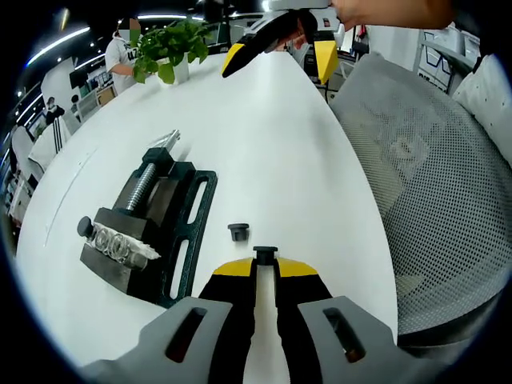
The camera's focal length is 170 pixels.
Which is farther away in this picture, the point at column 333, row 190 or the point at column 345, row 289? point at column 333, row 190
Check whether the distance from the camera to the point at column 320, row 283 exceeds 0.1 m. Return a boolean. False
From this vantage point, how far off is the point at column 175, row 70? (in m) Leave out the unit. 0.462
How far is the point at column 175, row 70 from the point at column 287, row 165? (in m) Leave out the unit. 0.598
